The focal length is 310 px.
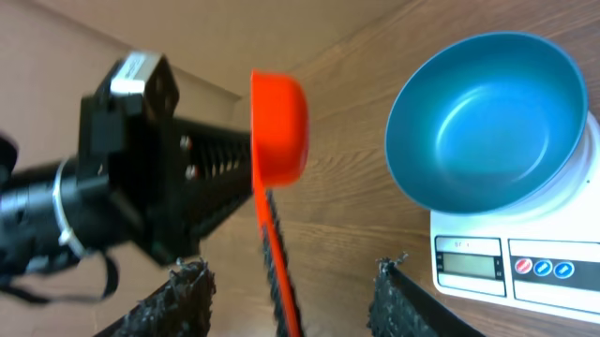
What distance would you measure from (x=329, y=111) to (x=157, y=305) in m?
0.552

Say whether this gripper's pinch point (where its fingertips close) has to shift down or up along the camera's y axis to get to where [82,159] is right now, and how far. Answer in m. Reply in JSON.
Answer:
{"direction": "up", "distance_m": 0.038}

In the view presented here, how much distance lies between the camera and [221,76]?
830 mm

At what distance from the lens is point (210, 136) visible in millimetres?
182

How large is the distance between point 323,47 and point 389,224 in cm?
40.8

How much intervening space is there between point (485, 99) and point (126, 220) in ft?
1.111

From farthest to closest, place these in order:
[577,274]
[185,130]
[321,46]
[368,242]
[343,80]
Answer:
[321,46] → [343,80] → [368,242] → [577,274] → [185,130]

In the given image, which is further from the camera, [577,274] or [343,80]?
[343,80]

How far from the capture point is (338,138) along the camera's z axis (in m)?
0.550

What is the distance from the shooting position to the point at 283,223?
0.620 metres

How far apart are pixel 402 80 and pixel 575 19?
20.1 centimetres

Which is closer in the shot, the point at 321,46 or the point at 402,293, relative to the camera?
the point at 402,293

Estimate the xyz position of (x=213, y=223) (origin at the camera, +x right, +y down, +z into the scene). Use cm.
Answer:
(-4.8, 3.2, 17.5)

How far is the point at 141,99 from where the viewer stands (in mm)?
156

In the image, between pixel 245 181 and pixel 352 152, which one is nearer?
pixel 245 181

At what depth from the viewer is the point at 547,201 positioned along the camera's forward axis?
0.260 meters

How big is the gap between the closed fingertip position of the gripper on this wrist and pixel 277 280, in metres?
0.031

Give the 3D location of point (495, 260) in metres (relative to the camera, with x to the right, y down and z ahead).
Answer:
(0.194, 0.092, 0.295)

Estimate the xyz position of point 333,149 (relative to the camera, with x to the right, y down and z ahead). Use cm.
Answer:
(6.5, -3.2, 55.7)

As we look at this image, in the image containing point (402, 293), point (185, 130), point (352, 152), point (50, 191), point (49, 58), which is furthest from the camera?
point (49, 58)

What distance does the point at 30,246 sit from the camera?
142 mm

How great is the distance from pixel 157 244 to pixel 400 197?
0.336m

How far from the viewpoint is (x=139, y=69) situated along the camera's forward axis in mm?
199

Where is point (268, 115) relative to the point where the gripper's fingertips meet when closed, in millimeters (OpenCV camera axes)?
(-12, -57, 39)

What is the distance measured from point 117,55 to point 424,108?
0.769 metres

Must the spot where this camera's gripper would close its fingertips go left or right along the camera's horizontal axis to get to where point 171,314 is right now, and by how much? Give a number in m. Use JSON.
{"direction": "left", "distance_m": 0.026}

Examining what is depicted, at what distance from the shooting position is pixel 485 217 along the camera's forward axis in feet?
1.009
